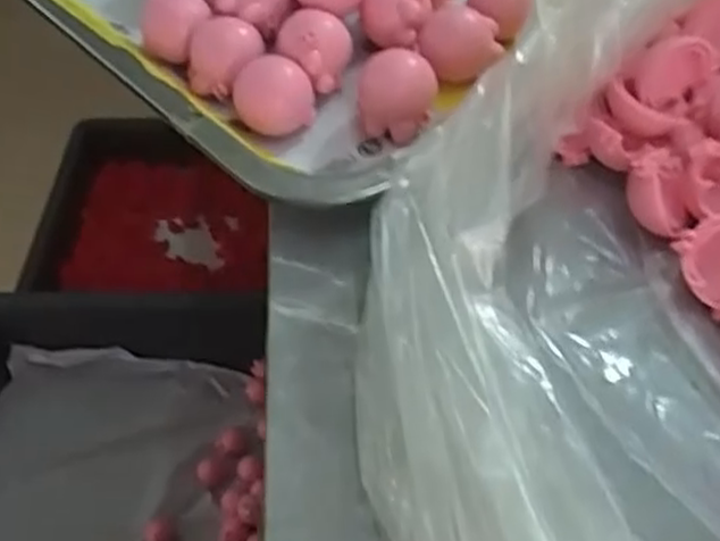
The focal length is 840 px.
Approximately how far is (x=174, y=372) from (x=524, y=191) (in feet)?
2.56

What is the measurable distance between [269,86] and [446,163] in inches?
3.19

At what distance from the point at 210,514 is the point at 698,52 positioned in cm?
72.9

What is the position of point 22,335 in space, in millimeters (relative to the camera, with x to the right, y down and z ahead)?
(-376, 72, 955)

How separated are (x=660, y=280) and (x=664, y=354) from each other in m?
0.03

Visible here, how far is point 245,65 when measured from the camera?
0.31m

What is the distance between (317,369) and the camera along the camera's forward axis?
258 mm

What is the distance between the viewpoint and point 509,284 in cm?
25.6

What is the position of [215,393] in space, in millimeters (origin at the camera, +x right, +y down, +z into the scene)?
(-164, 139, 973)

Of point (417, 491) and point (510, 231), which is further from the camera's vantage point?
point (510, 231)

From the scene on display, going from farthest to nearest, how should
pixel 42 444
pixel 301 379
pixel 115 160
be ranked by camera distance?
1. pixel 115 160
2. pixel 42 444
3. pixel 301 379

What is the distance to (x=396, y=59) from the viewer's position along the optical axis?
0.31 m

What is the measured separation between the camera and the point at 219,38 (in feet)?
1.05

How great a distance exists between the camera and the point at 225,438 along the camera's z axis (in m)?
0.93

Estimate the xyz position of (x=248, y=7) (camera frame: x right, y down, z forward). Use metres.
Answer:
(-0.045, -0.106, 0.333)

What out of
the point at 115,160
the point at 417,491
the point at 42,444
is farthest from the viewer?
the point at 115,160

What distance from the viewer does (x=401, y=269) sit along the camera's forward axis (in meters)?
0.24

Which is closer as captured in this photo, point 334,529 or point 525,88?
point 334,529

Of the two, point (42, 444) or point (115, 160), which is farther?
point (115, 160)

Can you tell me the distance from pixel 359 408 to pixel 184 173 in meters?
1.03

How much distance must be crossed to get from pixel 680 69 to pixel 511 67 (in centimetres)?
7.0

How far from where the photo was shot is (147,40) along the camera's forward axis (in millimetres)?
356

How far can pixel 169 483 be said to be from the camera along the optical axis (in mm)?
902
